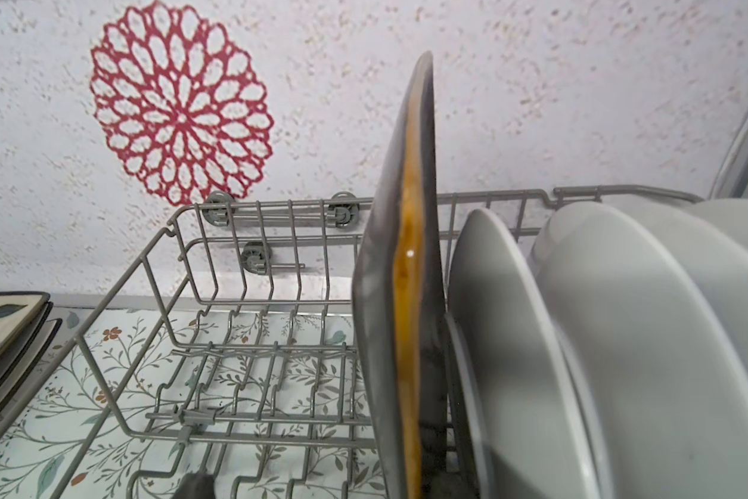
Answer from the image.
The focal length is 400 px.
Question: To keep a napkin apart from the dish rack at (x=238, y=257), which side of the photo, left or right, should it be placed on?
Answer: right

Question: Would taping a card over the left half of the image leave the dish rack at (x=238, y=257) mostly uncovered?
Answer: no

